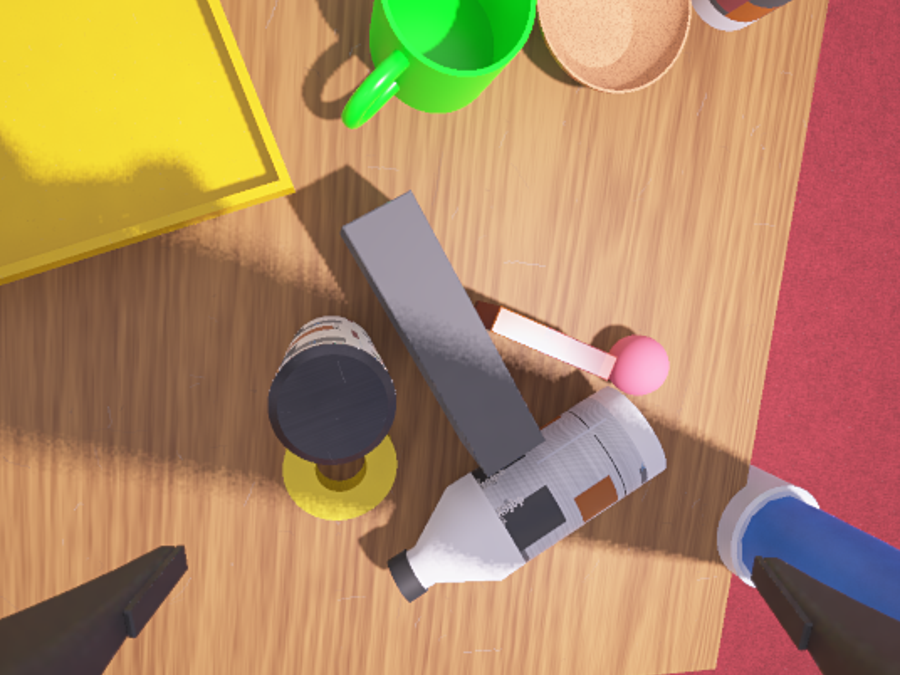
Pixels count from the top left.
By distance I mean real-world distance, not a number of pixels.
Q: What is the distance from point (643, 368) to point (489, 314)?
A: 0.114 m
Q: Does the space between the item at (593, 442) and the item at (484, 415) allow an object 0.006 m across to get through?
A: yes
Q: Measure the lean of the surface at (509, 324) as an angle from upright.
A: 90°
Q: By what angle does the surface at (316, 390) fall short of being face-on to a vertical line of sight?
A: 0°
